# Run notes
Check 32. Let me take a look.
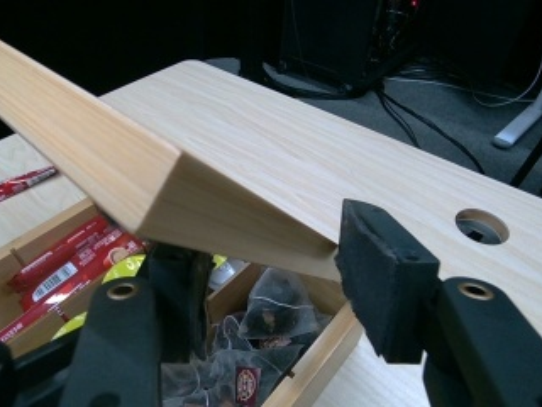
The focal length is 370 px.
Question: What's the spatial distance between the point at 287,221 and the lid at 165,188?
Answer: Approximately 3.5 centimeters.

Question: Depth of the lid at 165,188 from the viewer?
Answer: It's roughly 4.8 centimeters from the lens.

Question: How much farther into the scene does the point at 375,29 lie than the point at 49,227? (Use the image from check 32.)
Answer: by 134.3 centimeters

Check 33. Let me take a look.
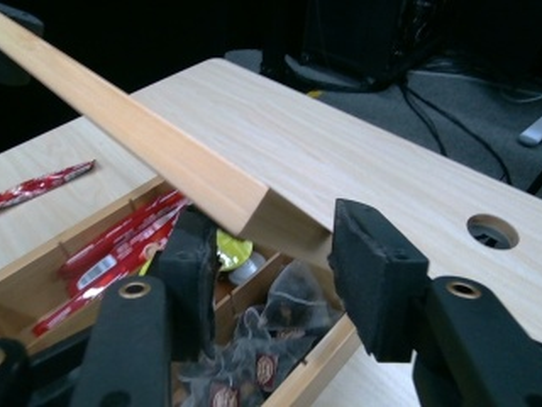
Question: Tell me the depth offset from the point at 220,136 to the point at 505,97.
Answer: Around 126.5 centimeters deeper.

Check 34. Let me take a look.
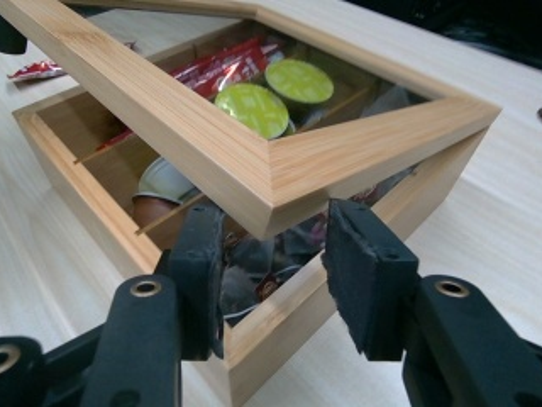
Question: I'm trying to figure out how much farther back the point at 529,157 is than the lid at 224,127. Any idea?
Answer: Close to 23.3 centimeters.

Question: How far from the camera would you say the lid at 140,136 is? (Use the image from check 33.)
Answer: 9.2 centimeters.

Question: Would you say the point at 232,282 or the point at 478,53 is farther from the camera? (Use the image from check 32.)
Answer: The point at 478,53 sits farther back.

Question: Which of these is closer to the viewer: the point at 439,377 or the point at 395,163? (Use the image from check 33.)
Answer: The point at 439,377, I think.

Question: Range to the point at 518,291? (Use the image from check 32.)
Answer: 33.9 centimeters.

